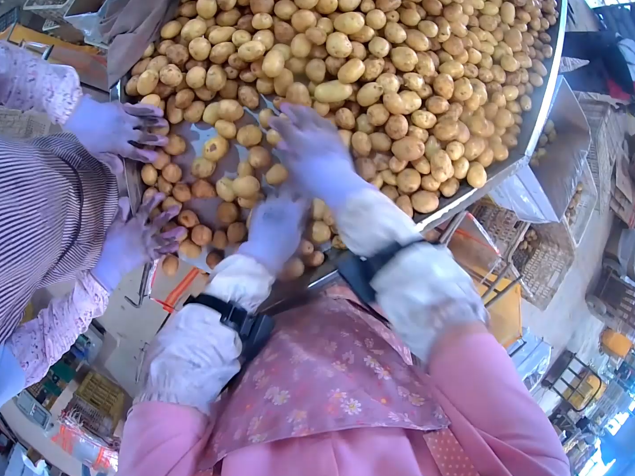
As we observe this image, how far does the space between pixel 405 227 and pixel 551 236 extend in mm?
1262

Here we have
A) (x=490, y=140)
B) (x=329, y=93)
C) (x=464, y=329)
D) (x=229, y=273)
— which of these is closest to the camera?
(x=464, y=329)

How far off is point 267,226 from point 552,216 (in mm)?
769

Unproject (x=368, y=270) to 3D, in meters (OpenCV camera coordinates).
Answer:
(0.063, 0.040, 0.331)

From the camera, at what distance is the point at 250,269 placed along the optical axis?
1.208 ft

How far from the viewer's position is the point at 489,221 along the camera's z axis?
1028 millimetres

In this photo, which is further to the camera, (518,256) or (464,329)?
(518,256)

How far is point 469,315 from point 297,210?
1.005ft

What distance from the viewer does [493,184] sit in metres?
0.464

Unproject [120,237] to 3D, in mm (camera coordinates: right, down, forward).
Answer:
(-329, -3, 368)

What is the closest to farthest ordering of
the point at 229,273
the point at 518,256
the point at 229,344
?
the point at 229,344, the point at 229,273, the point at 518,256

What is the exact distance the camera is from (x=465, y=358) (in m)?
0.227

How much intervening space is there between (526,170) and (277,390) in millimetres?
690

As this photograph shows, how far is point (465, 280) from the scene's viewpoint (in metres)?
0.289

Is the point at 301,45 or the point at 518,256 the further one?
the point at 518,256

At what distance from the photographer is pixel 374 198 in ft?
1.103

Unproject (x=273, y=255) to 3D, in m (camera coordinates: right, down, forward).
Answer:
(-0.067, 0.027, 0.410)

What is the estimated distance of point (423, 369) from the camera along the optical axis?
26.9cm

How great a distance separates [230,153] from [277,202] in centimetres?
14.5

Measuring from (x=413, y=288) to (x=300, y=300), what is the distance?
270 mm

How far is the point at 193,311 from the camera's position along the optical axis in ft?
0.974

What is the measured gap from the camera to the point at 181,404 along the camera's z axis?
0.692ft
